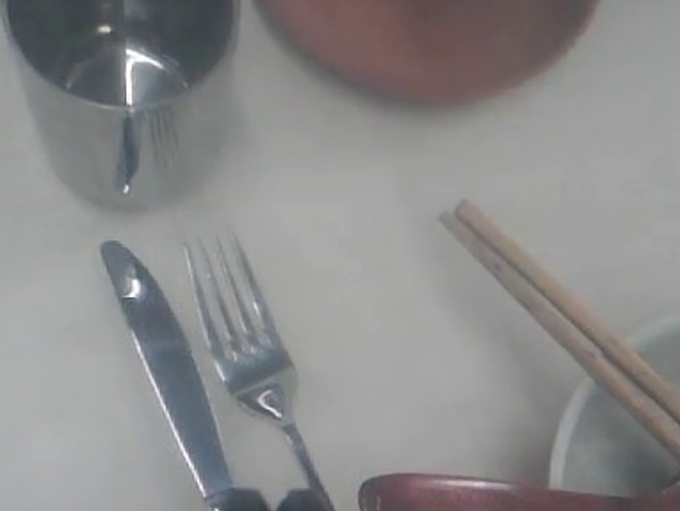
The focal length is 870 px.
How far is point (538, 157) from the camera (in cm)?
36.4
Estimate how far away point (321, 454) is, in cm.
31.7
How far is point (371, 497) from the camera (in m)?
0.231
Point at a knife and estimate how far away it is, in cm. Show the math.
Location: (168, 373)
Edge pixels: (119, 242), (223, 492)
Size in pixels = sqrt((223 - 119)^2 + (492 - 242)^2) = 271 px
Real size: about 10.1 cm
Depth = focal length * real size / size in pixels = 870 * 10.1 / 271 = 32.4 cm
